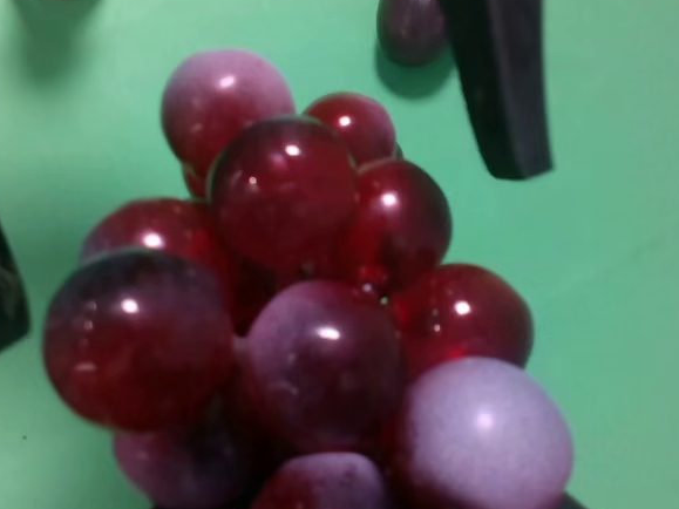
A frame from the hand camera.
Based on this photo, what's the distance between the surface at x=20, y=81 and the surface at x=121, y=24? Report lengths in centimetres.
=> Best guess: 5.7 centimetres.
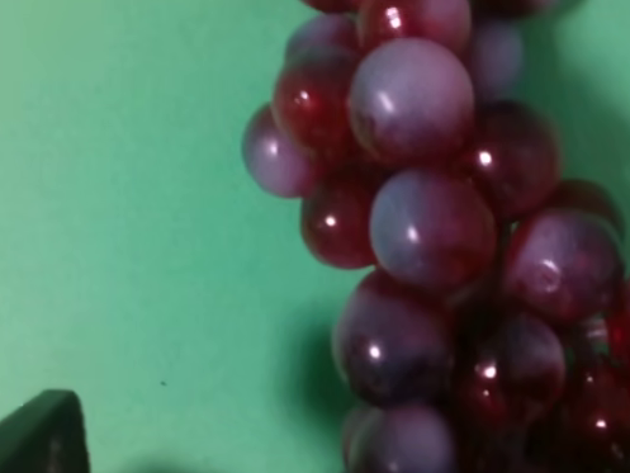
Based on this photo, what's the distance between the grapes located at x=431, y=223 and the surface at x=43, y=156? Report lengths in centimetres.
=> Best guess: 9.8 centimetres.
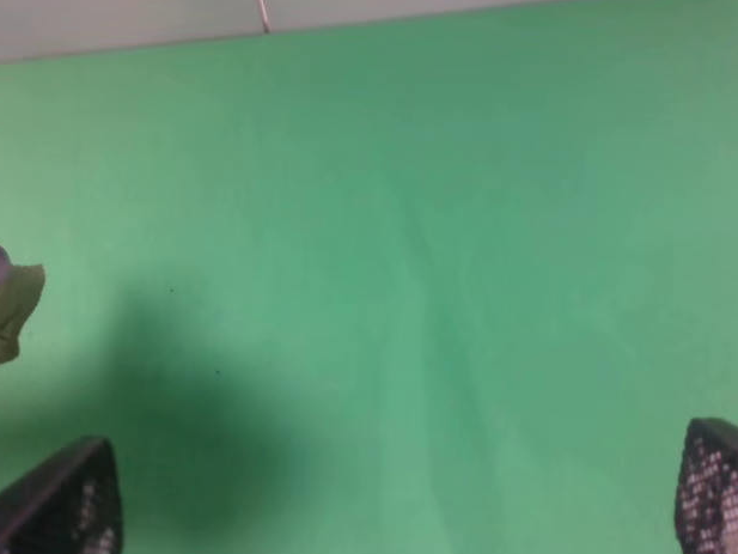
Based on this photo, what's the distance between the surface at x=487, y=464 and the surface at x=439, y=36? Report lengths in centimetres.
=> Best guess: 40.7 centimetres.
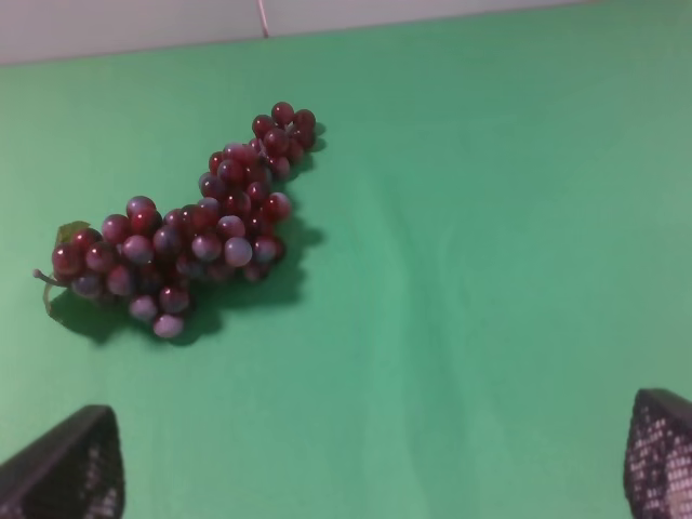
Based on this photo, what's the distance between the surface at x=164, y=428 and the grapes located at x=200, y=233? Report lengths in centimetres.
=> Best guess: 12.0 centimetres.
